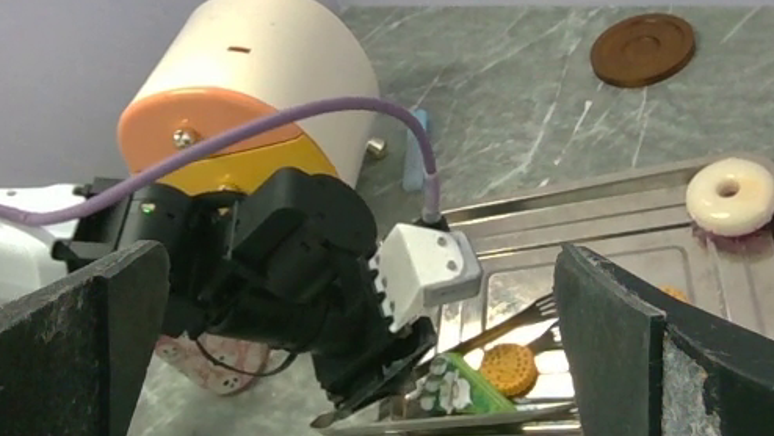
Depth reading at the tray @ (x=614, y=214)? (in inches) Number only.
24.8

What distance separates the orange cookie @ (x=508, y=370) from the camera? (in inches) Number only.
22.0

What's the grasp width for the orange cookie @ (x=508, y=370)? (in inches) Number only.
1.8

